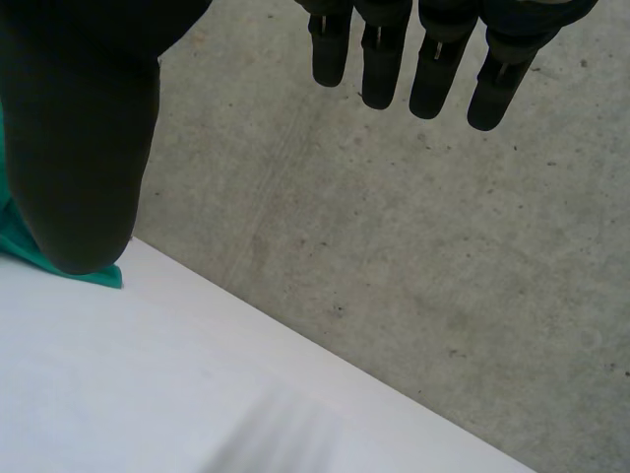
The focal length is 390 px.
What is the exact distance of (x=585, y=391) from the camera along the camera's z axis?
59.8 centimetres

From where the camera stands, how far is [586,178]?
58.3cm

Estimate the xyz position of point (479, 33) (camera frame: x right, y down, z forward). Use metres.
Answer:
(0.265, -0.315, 0.605)

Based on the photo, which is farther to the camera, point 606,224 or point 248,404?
point 606,224

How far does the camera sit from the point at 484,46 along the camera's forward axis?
23.82 inches

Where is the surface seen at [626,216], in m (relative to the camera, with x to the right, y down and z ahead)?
(0.469, -0.025, 0.572)

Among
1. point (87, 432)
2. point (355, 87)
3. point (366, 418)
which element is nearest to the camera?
point (87, 432)

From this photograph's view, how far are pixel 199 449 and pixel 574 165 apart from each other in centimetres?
63.2

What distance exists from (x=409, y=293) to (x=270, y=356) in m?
0.26

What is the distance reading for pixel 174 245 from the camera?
2.514 feet

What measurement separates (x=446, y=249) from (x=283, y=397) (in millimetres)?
348

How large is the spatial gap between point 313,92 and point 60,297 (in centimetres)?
49.6

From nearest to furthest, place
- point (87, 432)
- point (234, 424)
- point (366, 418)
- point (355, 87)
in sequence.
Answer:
point (87, 432) → point (234, 424) → point (366, 418) → point (355, 87)

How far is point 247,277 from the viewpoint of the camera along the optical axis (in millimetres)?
731

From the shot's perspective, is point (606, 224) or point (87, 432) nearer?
point (87, 432)

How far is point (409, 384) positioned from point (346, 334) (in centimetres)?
13.5

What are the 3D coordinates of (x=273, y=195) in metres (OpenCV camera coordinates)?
(-0.070, -0.069, 0.710)

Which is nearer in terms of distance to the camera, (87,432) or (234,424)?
(87,432)

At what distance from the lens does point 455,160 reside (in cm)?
62.8

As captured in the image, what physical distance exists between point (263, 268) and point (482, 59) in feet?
1.67

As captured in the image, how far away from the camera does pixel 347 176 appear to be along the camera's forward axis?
67.3 cm

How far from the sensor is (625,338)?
1.906ft

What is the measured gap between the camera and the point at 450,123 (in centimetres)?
62.7
